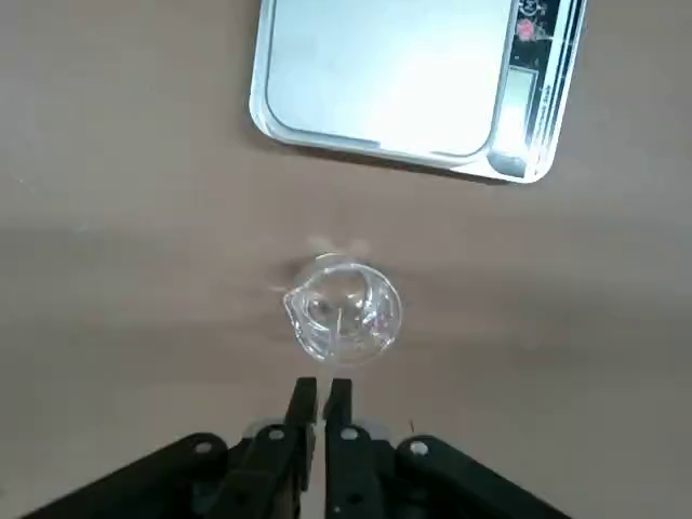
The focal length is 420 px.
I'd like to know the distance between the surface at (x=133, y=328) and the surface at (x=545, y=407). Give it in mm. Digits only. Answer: 318
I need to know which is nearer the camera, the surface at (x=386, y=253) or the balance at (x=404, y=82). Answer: balance at (x=404, y=82)
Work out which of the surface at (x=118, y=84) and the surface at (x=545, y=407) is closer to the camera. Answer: surface at (x=118, y=84)
